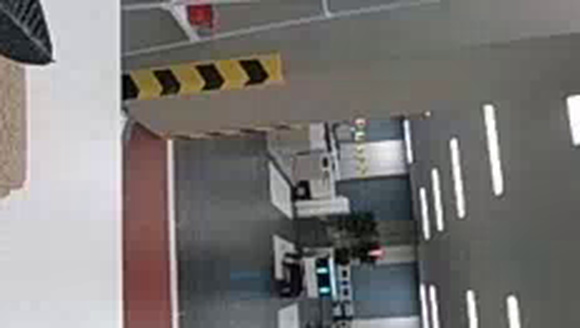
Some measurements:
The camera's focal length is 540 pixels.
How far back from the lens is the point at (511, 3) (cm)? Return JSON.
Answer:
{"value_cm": 213.8}
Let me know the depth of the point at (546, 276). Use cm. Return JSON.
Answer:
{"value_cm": 492.6}
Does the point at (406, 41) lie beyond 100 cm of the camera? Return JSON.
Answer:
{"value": true}
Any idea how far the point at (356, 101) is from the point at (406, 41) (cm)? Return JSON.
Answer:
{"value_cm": 53.4}
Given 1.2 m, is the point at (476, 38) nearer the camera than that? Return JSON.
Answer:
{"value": false}
